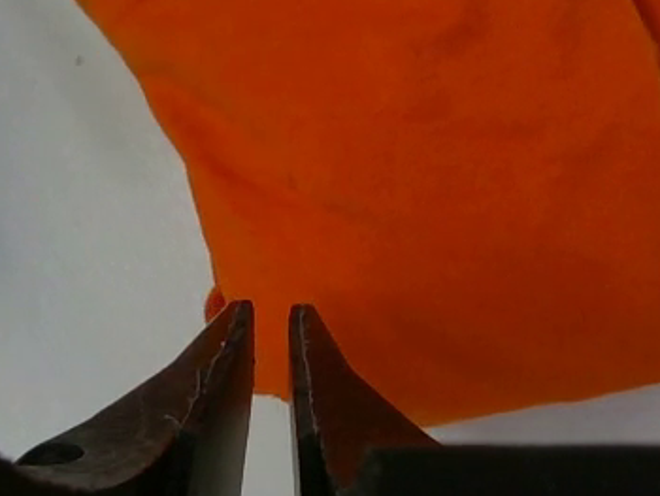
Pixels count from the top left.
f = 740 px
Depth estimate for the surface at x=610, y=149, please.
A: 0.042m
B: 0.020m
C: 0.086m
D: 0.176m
D
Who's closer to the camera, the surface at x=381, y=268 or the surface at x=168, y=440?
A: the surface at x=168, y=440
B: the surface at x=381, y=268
A
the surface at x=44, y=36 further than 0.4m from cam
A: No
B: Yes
A
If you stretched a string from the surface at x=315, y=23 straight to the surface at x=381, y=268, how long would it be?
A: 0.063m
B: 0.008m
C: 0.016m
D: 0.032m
A
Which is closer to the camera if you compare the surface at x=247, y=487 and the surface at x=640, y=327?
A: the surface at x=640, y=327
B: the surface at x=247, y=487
A
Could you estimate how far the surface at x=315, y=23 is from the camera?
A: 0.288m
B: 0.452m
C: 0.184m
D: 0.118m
C
